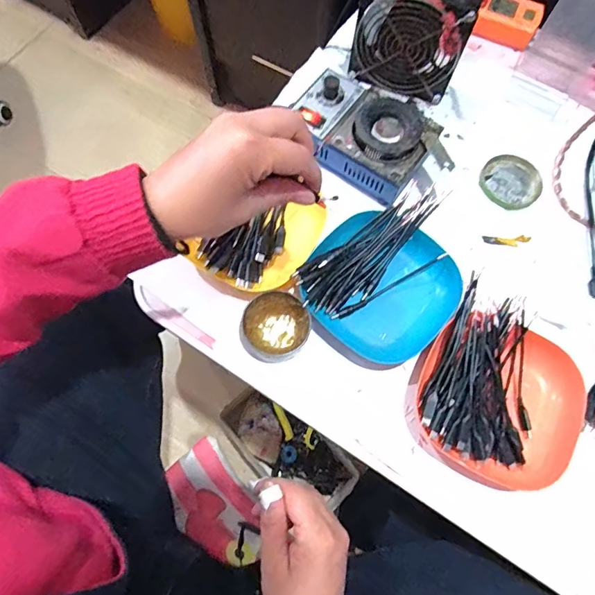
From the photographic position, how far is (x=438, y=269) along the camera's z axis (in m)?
0.439

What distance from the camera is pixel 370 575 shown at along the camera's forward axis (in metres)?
0.460

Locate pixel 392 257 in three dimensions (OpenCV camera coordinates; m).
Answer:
(0.096, -0.040, 0.444)

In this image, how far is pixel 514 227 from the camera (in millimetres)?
475

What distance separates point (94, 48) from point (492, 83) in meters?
1.195

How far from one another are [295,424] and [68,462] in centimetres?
48.1

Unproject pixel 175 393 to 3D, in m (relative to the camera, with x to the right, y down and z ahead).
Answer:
(-0.250, 0.197, 0.896)

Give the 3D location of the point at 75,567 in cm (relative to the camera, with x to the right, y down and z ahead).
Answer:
(-13.6, 16.5, 26.7)

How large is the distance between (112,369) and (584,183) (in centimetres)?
57.8

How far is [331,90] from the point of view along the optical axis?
1.573 ft

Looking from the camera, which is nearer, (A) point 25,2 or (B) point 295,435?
(B) point 295,435

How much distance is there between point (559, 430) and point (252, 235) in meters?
0.335

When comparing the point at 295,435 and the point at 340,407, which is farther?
the point at 295,435

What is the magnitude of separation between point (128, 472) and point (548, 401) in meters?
0.454

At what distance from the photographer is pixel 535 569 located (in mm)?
368

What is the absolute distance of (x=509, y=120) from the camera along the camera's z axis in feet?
1.729

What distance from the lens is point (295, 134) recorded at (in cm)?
30.1

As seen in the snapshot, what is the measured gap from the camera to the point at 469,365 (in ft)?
1.284

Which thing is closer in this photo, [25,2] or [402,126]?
[402,126]

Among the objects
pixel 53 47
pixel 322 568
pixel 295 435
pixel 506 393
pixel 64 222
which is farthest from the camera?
pixel 53 47

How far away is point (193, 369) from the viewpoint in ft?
3.077

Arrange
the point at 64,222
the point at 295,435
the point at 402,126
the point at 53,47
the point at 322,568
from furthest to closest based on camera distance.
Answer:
the point at 53,47, the point at 295,435, the point at 402,126, the point at 322,568, the point at 64,222

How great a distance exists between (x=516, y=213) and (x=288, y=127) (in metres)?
0.313
